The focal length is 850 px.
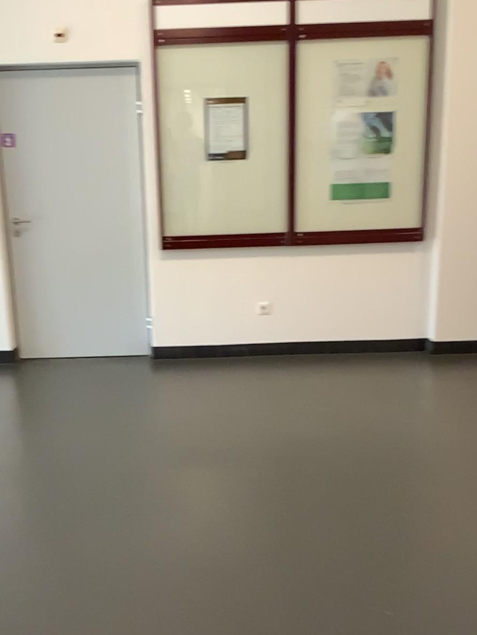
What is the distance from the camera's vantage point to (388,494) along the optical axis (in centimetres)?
372

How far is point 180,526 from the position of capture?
341 centimetres

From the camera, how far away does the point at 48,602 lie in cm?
283

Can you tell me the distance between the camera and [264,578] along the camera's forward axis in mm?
3000

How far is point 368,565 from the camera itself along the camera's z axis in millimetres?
3091

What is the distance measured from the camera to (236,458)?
4153mm

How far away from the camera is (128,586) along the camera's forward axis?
294 cm

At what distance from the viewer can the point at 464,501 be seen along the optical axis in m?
3.63
